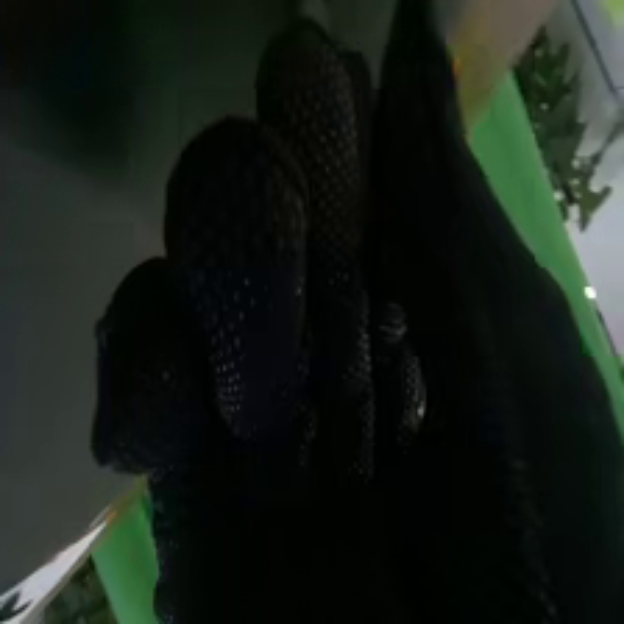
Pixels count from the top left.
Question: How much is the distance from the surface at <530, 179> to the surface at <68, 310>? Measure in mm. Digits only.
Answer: 1413

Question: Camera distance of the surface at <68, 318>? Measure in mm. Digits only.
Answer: 126

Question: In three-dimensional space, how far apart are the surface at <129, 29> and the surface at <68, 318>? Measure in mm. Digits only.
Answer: 82

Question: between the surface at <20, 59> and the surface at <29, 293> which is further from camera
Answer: surface at <29, 293>

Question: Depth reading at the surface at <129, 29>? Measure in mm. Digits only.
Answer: 79

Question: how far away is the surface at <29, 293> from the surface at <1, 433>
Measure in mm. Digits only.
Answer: 65

